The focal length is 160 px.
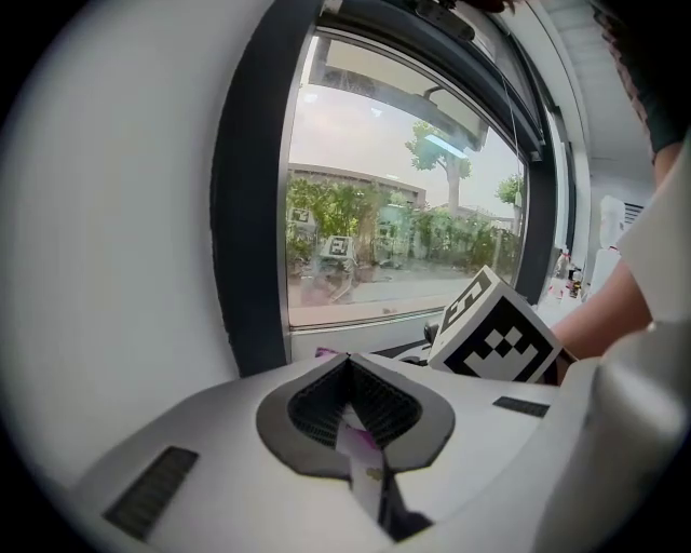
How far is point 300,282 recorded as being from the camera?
0.276 metres

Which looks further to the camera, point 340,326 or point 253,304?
point 340,326

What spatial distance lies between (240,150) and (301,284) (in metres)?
0.222

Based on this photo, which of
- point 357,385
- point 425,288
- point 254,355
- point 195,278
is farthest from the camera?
point 425,288

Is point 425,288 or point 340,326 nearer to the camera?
point 340,326

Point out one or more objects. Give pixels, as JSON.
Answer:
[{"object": "building", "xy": [346, 177]}, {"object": "dark-framed window", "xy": [378, 217]}]

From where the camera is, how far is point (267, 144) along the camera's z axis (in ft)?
0.260

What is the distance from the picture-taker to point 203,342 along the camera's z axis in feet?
0.253

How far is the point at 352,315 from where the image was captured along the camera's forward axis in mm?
287

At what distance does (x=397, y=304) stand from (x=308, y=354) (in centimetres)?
21.4

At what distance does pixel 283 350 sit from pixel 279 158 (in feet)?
0.457

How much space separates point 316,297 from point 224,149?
0.806ft

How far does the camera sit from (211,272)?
0.087 meters

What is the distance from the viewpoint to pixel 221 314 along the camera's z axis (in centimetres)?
9.8

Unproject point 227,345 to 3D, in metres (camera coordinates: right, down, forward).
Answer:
(-0.091, 0.054, 0.103)

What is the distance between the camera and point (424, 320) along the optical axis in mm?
293

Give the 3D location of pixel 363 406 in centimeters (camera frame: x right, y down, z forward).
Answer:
(1.0, 8.2, 8.6)

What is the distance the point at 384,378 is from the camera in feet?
0.241
